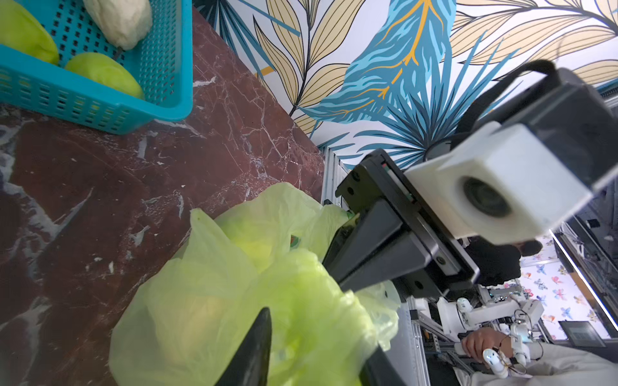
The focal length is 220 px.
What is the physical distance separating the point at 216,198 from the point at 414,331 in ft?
2.518

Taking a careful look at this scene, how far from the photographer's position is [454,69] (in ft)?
1.771

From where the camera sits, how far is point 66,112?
222 millimetres

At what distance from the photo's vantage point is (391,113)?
63.9 centimetres

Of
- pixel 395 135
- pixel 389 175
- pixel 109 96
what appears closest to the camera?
pixel 389 175

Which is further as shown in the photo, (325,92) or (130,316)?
(325,92)

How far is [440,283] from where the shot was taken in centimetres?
15.1

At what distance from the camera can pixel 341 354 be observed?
0.229 ft

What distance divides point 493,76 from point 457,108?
0.096m

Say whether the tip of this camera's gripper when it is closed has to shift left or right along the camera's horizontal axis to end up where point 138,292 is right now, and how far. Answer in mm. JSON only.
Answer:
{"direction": "left", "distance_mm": 185}

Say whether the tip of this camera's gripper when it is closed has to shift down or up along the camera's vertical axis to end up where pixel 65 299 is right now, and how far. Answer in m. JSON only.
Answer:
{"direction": "down", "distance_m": 0.042}

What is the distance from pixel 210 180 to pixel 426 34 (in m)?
0.557

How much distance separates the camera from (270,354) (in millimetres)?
82

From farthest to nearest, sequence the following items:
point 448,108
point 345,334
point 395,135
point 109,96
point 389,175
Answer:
point 395,135
point 448,108
point 109,96
point 389,175
point 345,334

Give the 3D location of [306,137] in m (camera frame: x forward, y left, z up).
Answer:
(0.662, 0.007, 0.157)

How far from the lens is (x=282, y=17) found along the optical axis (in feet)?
1.673

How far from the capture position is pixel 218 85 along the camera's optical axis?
1.480ft

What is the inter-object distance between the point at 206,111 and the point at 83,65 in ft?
0.621

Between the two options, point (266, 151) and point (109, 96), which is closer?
point (109, 96)

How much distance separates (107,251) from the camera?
0.229 meters

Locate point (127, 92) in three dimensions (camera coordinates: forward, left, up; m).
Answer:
(0.242, 0.203, 0.104)

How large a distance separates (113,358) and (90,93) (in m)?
0.226

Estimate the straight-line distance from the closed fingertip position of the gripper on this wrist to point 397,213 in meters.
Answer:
0.081

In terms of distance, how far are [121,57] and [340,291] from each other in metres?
0.429

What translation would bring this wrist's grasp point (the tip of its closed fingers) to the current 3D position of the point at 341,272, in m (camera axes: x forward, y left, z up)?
(0.030, -0.019, 0.007)

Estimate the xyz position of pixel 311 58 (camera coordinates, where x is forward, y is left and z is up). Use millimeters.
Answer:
(562, -8, 326)

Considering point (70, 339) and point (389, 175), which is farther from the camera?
point (70, 339)
